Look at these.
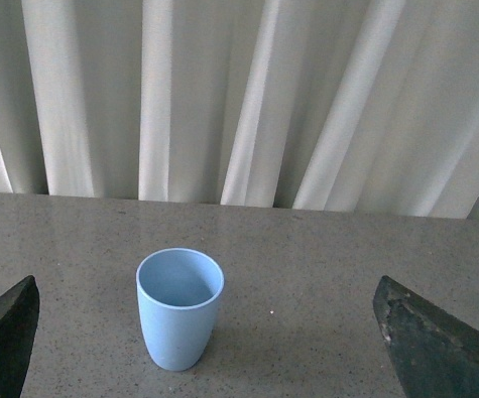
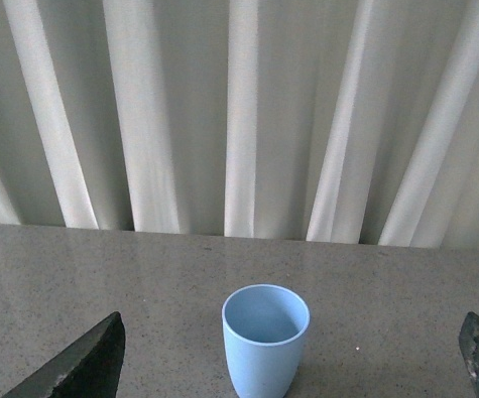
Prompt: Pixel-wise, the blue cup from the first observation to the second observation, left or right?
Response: right

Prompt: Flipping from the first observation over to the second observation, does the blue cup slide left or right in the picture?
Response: right

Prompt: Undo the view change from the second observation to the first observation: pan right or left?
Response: left

